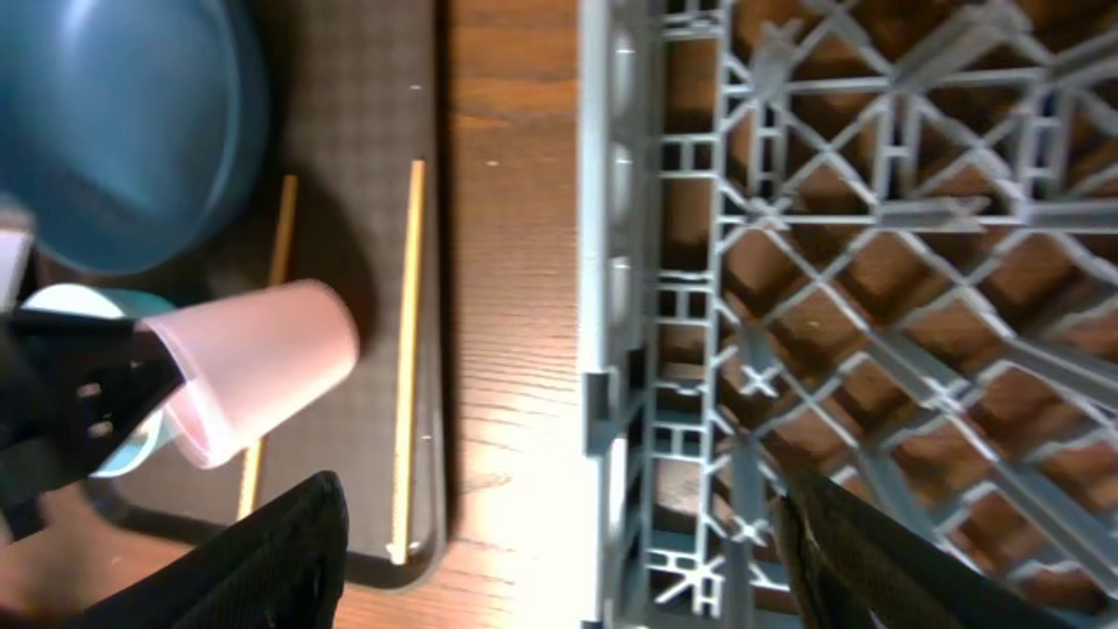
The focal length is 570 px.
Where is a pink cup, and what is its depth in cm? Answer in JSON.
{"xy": [262, 346], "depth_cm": 26.3}
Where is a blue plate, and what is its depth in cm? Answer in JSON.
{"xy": [133, 86], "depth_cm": 34.7}
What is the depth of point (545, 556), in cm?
32.3
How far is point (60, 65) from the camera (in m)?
0.35
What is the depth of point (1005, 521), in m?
0.25
